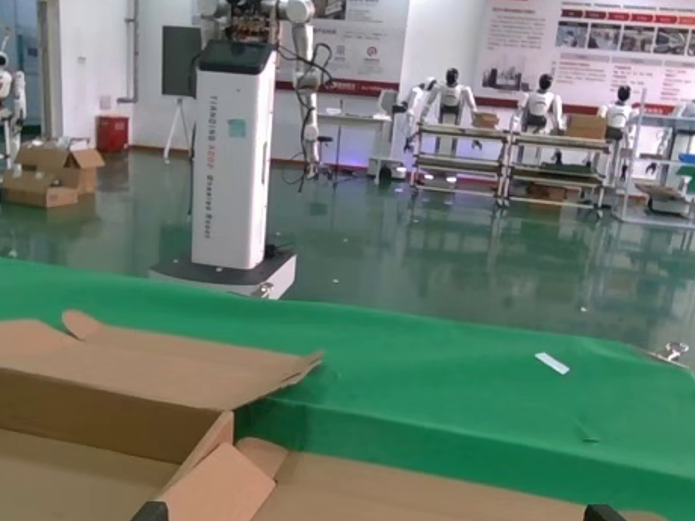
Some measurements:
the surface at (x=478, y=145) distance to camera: 237.8 inches
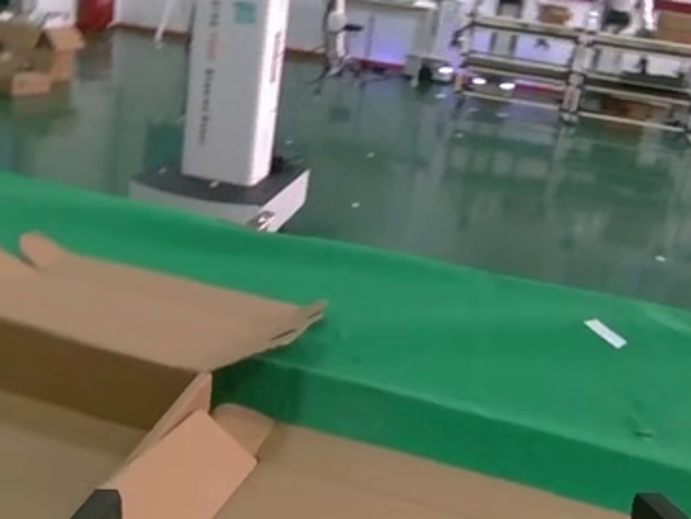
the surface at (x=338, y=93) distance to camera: 217.8 inches
